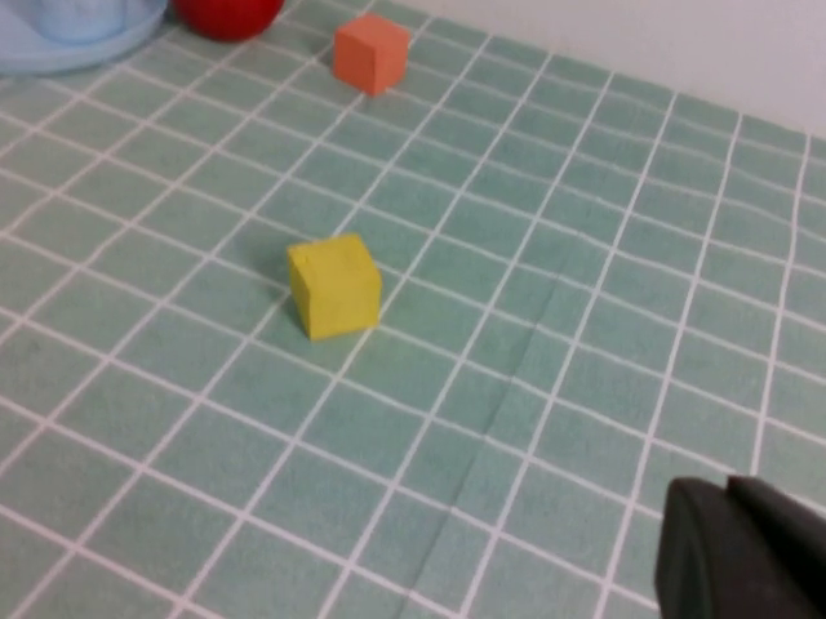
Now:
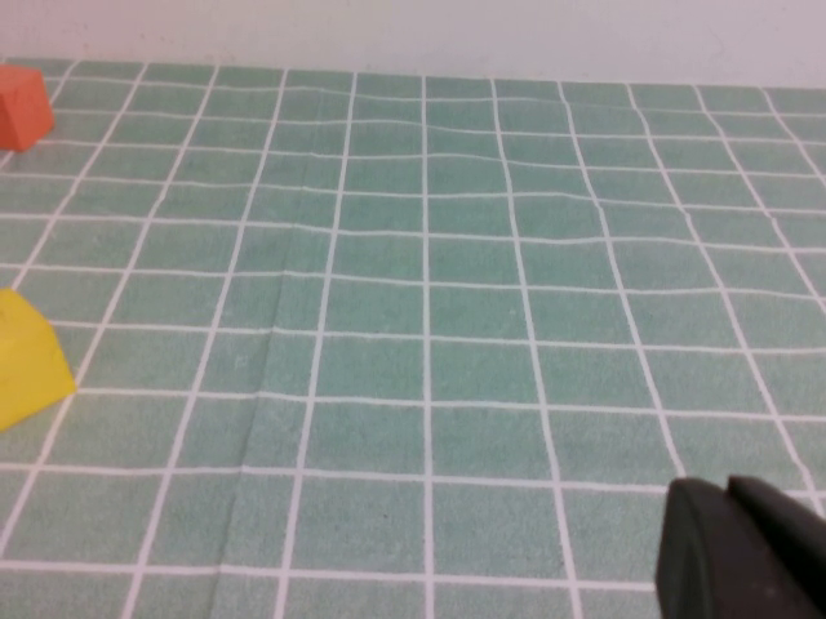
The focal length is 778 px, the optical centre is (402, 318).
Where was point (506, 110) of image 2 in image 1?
[813, 173]
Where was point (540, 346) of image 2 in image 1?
[768, 422]
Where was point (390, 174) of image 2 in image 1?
[679, 208]
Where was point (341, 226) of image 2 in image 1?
[620, 246]
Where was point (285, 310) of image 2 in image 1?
[551, 311]
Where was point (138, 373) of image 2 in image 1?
[424, 326]
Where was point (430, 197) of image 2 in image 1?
[711, 242]
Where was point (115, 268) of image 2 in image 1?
[425, 228]
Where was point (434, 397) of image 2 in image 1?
[656, 435]
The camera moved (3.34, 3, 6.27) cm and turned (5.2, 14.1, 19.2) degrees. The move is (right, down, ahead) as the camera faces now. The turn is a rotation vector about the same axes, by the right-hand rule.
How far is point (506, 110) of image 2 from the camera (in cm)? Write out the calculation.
Same point in image 1: (813, 173)
Lens distortion: small
Without the rotation = (813, 173) rotated by (-5.2, -14.1, -19.2) degrees = (540, 169)
Shift in y = 169 - 110 = 59 px
Pixels from centre = 169 - 318 = -149 px
Depth = (focal length * move down - pixels from centre * move ahead) / shift = (778 * 3 - (-149) * 6.27) / 59 = (2334 - (-934.23)) / 59 = 3268.23 / 59 = 55.4 cm
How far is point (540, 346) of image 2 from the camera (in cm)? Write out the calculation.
Same point in image 1: (768, 422)
Lens distortion: small
Without the rotation = (768, 422) rotated by (-5.2, -14.1, -19.2) degrees = (583, 395)
Shift in y = 395 - 346 = 49 px
Pixels from centre = 395 - 318 = 77 px
Depth = (focal length * move down - pixels from centre * move ahead) / shift = (778 * 3 - 77 * 6.27) / 49 = (2334 - 482.79) / 49 = 1851.21 / 49 = 37.8 cm
